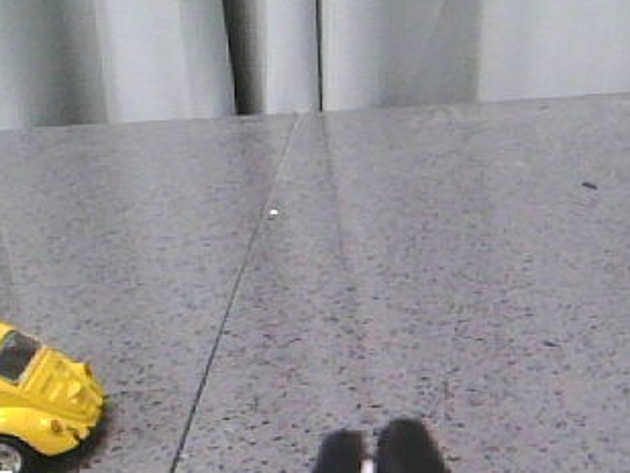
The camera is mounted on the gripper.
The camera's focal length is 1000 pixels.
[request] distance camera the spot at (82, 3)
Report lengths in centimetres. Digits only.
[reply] 70.2
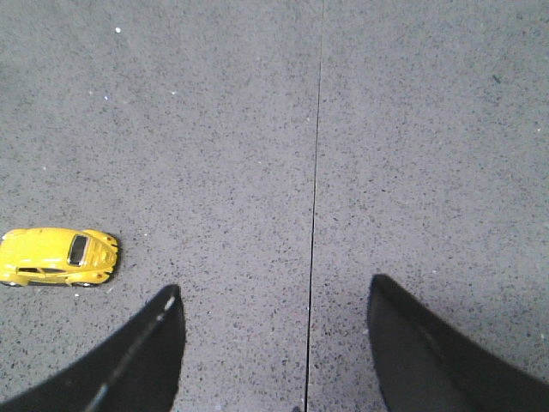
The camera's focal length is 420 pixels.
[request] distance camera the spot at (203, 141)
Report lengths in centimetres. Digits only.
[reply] 41.6
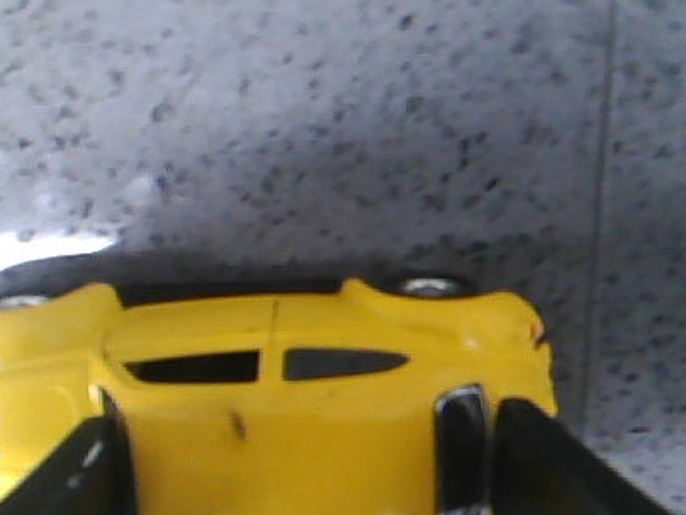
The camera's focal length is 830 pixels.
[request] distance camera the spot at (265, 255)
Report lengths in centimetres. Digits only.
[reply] 14.7
